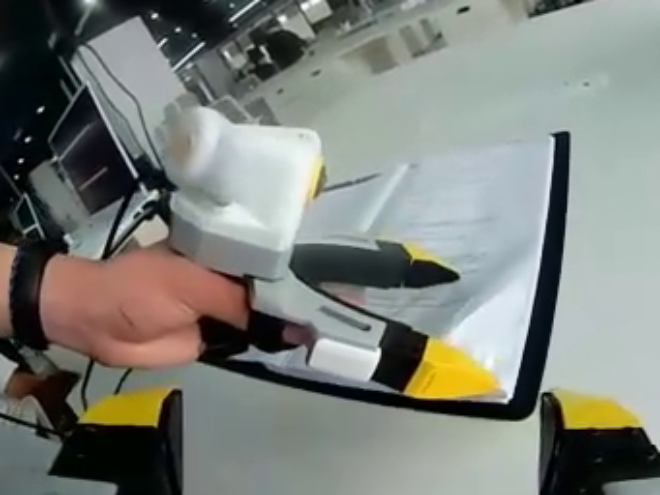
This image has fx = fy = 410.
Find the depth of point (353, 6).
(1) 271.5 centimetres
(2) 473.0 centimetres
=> 2
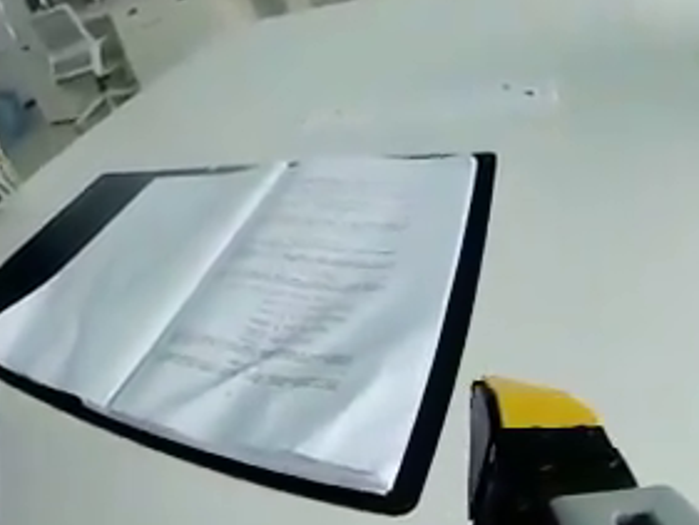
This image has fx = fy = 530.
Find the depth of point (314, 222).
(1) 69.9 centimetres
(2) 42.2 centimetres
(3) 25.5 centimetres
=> 2
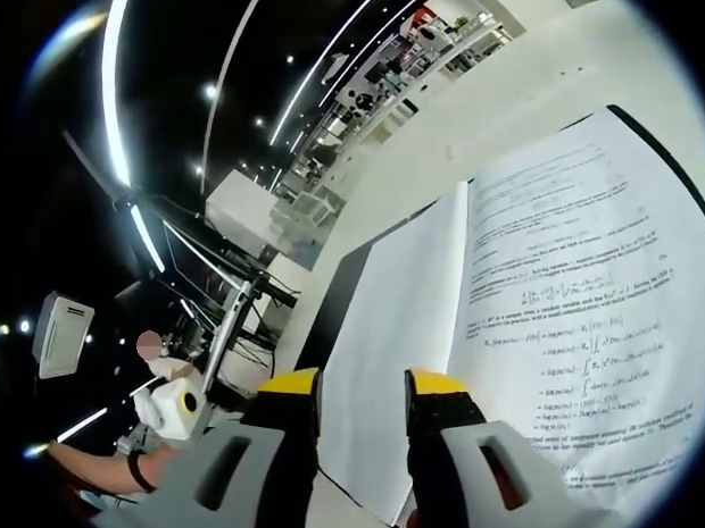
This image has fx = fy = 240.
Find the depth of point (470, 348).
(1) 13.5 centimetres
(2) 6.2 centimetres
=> 1
